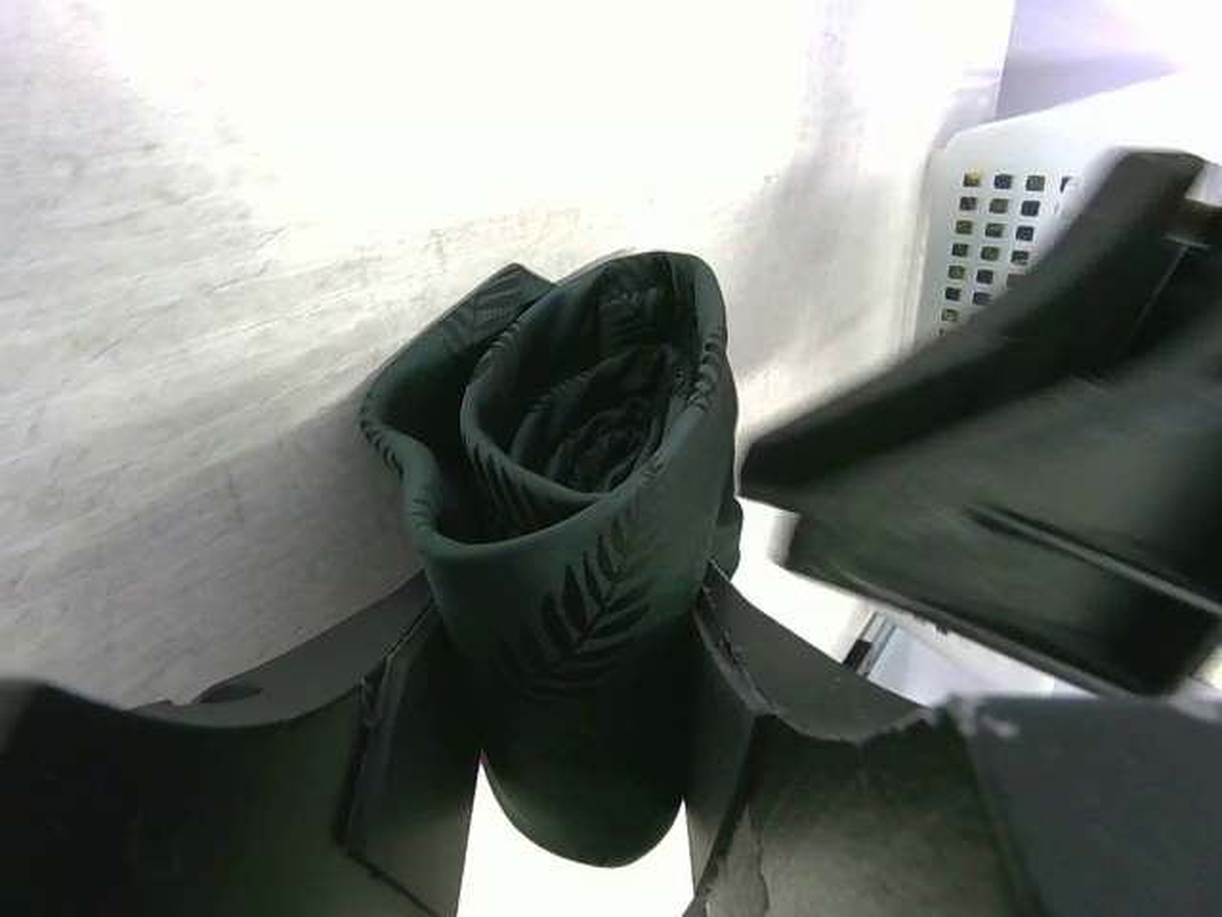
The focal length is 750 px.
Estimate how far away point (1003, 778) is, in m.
0.03
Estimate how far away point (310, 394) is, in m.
0.12
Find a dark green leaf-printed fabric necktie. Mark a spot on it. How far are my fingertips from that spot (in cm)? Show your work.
Where the fingertips would meet: pixel (581, 553), depth ≈ 14.9 cm
Dark green leaf-printed fabric necktie: pixel (554, 425), depth ≈ 12.6 cm
Forward = object depth - fingertip depth = 12.6 - 14.9 = -2.3 cm
Right of the fingertips ≈ -0.4 cm
Down from the fingertips ≈ -2.4 cm
Straight-line distance = √(forward² + right² + down²) = √((-2.3)² + (-0.4)² + (-2.4)²) = 3.3 cm
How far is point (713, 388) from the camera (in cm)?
10.0
